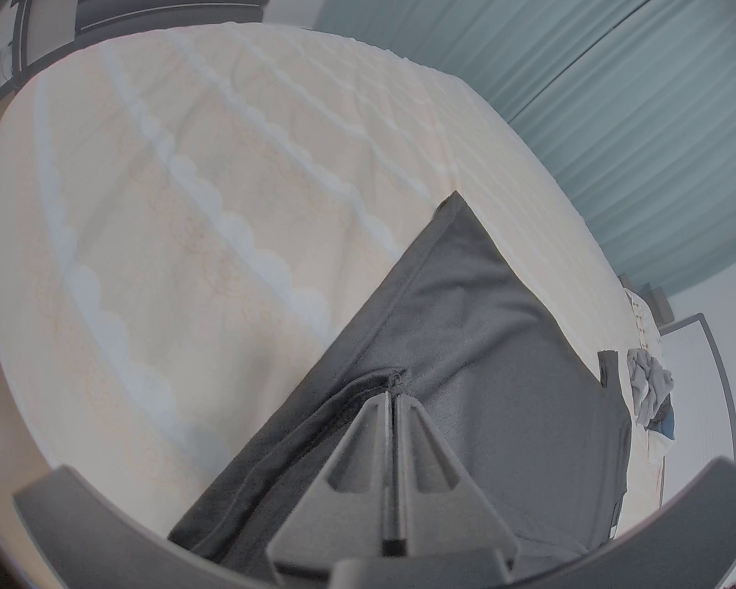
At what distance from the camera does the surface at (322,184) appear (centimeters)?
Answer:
About 15.4 cm.
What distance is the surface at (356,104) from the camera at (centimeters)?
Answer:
22.4 cm or so.
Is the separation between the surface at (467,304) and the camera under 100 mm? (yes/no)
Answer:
No.
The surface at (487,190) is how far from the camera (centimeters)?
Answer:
Estimated at 28.8 cm.
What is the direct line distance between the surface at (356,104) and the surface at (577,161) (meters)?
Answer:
Roughly 1.458 m.
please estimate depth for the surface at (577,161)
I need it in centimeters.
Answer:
Roughly 90.0 cm.
